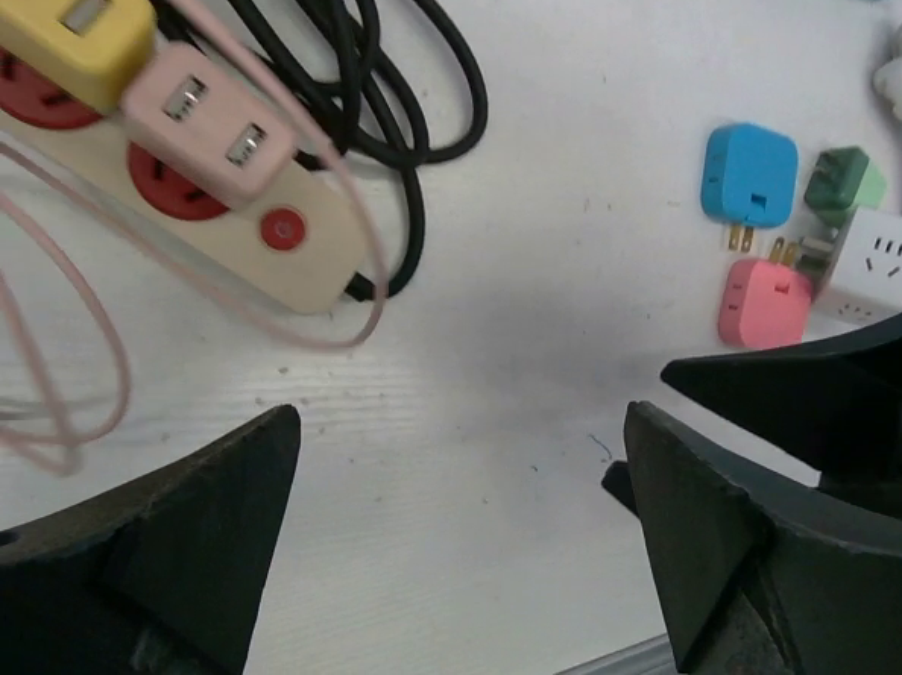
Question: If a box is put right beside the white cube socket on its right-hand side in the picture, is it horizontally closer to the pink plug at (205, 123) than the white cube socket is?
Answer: no

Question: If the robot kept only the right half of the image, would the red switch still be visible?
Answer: no

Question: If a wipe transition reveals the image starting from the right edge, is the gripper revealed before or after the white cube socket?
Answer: after

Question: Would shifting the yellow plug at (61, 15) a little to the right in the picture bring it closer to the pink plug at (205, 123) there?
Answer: yes

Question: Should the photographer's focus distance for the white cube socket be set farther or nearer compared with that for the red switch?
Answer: farther

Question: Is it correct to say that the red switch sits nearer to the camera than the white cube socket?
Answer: yes

